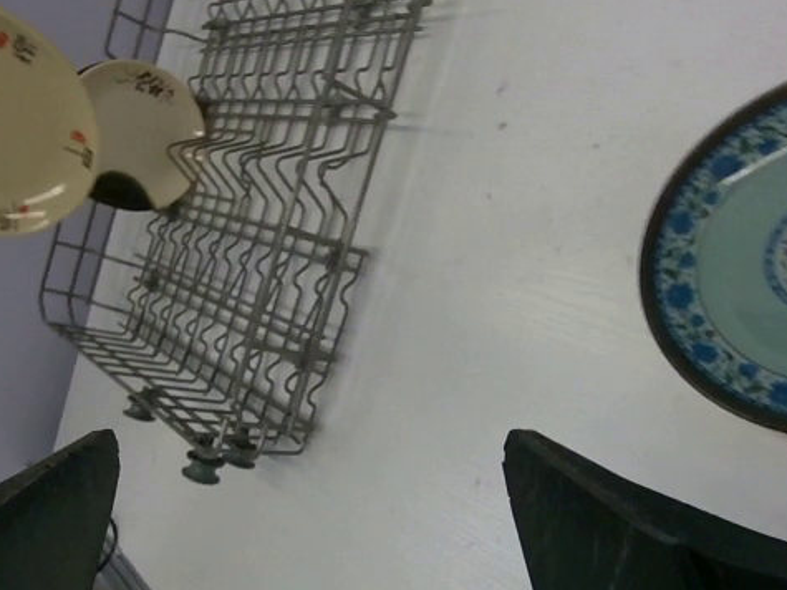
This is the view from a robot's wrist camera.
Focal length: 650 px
1. To keep the part of the teal plate at (764, 272) in view, which half of the photo should you cover, the right or left?
Left.
2. Where would you grab the teal plate at (764, 272), its left or right side, to pull it in toward the middle of the image?
Left.
